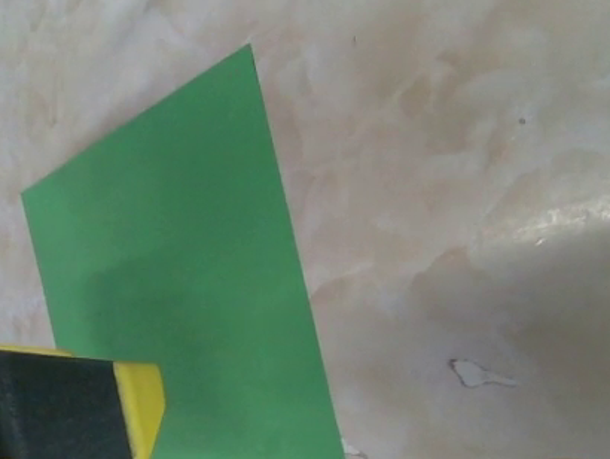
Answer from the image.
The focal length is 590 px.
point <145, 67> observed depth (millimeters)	216
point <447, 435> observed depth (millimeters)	148
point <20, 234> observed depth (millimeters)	321
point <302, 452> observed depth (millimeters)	186
